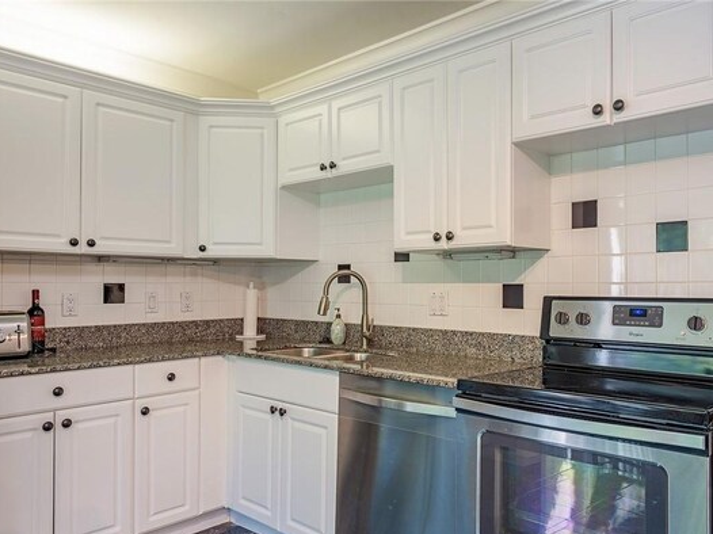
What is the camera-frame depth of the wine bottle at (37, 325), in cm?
254.9
